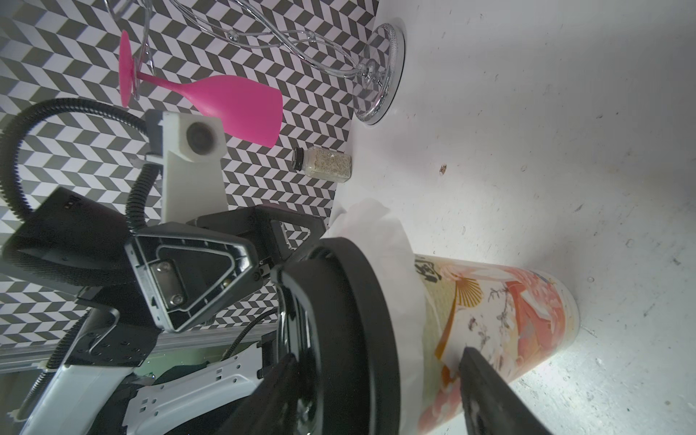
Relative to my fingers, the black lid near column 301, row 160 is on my left.
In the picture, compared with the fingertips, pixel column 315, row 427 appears lower.
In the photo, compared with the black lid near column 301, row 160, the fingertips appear lower.
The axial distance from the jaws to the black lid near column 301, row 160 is 41.4 cm.
